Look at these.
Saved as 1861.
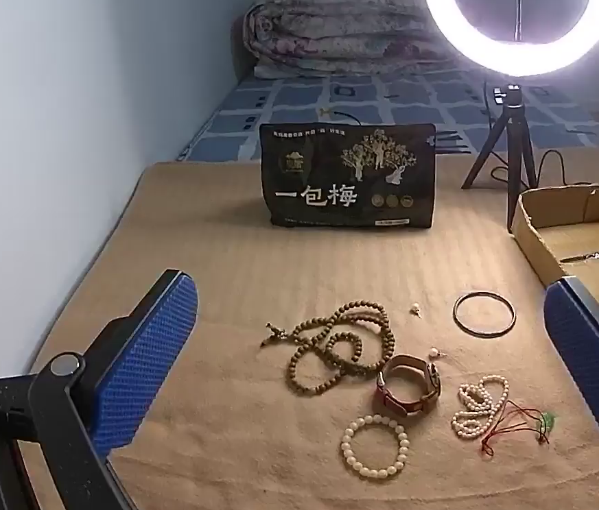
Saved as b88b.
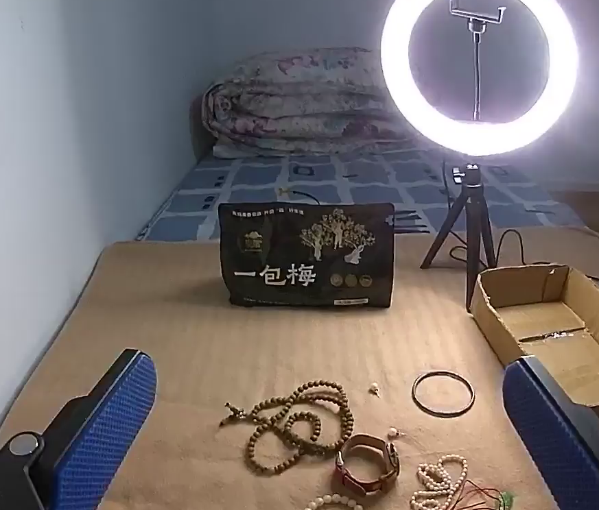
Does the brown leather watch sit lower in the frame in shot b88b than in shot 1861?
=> yes
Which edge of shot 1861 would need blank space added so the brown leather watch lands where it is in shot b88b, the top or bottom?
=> top
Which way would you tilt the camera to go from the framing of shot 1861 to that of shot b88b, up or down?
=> up
